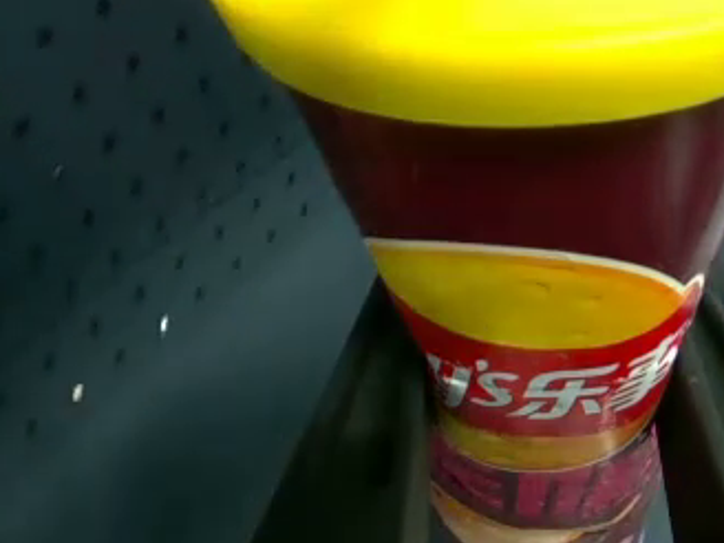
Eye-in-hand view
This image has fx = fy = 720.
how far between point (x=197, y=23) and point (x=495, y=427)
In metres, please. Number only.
0.303
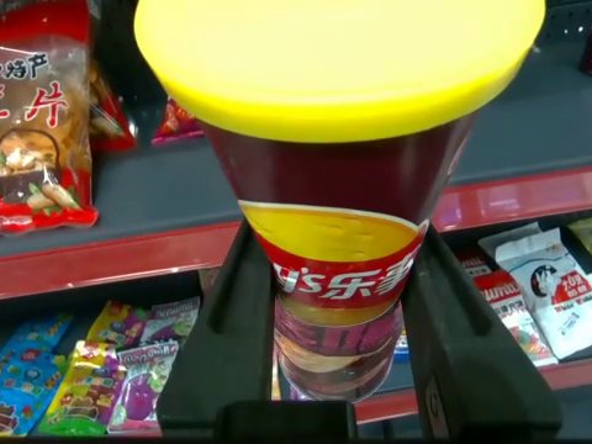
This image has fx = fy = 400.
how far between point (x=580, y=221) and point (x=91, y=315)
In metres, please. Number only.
1.049
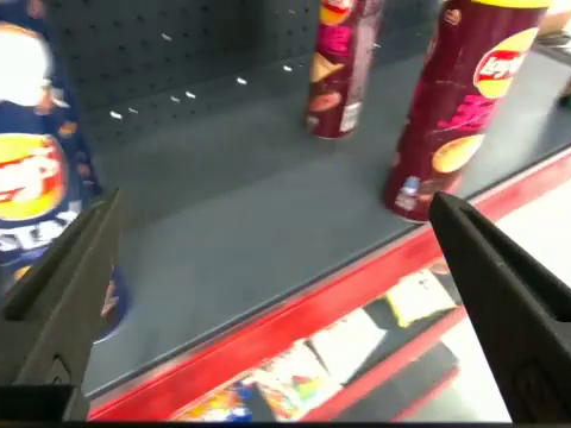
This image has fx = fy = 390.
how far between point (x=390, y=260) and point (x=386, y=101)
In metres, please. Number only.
0.295
